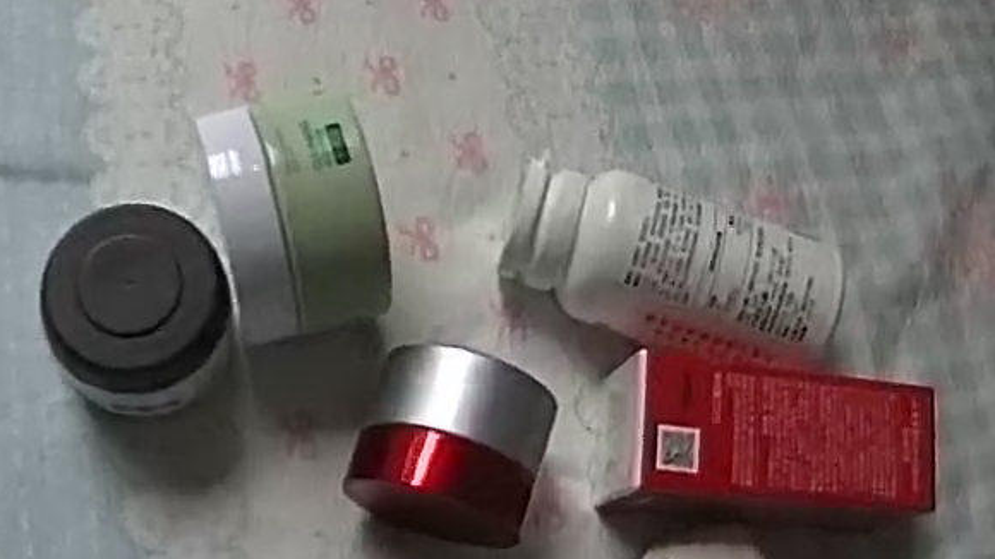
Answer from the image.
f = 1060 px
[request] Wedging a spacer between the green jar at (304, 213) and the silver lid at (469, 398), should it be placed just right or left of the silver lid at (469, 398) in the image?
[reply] left
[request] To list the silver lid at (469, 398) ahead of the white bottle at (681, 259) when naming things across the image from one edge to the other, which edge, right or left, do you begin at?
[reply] left
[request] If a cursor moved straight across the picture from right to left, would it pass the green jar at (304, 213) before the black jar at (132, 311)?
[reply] yes
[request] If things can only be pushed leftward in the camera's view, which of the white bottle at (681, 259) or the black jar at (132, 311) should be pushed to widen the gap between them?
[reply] the black jar
